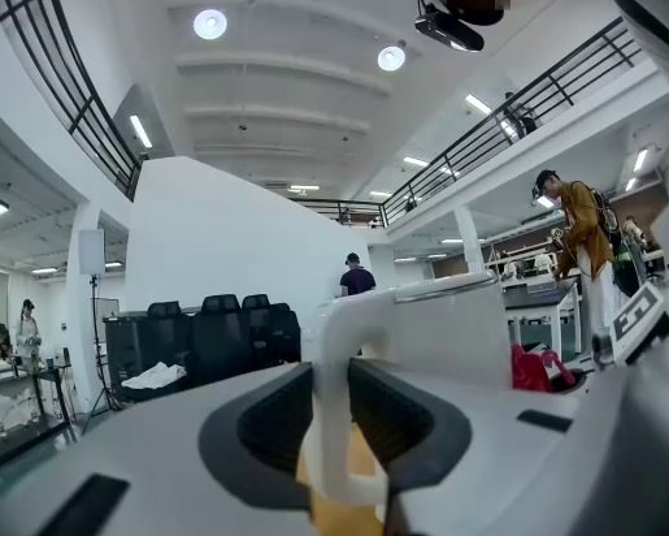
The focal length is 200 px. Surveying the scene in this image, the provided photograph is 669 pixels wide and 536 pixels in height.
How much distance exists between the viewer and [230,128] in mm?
4853

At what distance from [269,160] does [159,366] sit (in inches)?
288.87

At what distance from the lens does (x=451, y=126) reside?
4898 millimetres

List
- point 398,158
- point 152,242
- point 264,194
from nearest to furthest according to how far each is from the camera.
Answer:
1. point 152,242
2. point 264,194
3. point 398,158

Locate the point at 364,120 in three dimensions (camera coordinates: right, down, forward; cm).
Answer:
(101.4, -492.3, 559.2)

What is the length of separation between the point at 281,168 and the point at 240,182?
4935mm

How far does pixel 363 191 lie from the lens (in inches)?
326.16

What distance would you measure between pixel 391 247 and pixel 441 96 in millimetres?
4895

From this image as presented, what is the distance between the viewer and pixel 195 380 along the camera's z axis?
4.513ft

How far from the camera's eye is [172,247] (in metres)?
2.414

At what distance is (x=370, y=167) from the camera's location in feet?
22.453

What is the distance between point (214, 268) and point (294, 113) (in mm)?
5147

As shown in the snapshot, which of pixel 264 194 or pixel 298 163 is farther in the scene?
pixel 298 163

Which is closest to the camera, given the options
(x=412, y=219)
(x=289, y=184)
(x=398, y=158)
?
(x=412, y=219)

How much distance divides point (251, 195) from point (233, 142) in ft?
13.959

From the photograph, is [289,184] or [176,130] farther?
[289,184]

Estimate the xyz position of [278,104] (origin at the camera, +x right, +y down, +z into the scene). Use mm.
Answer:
(-1604, -4716, 4563)

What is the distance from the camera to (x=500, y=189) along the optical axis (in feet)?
9.443

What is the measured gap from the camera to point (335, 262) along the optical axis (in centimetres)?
352.4

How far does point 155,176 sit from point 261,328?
3.114 metres

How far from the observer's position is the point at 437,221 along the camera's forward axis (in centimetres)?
457.6

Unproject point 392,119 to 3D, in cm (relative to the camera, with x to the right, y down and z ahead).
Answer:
(181.4, -456.7, 503.9)

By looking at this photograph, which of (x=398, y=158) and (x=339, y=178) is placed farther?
(x=339, y=178)
